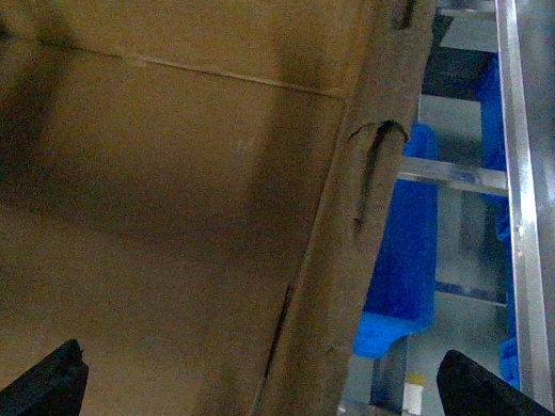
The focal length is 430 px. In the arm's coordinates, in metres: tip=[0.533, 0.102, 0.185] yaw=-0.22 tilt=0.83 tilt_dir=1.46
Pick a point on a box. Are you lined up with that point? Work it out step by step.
Box: pixel (153, 178)
Where the gripper would land if lowered straight down: (270, 379)
Gap right in the image ≈ -0.080 m
Gap up in the image ≈ 0.137 m
Image right, in the arm's axes = (cos(yaw), sin(yaw)) = (cos(-0.22), sin(-0.22)) = (0.976, -0.218)
Image up, in the arm's axes = (-sin(yaw), cos(yaw)) = (0.218, 0.976)
Move = gap right * image right + gap up * image up = -0.080 * (0.976, -0.218) + 0.137 * (0.218, 0.976) = (-0.048, 0.151) m
Target = tip + move = (0.533, 0.102) + (-0.048, 0.151) = (0.485, 0.253) m
Length of the move = sqrt((-0.048)^2 + 0.151^2) = 0.158 m
Lined up (within 0.02 m)? 0.158 >= 0.02, so no
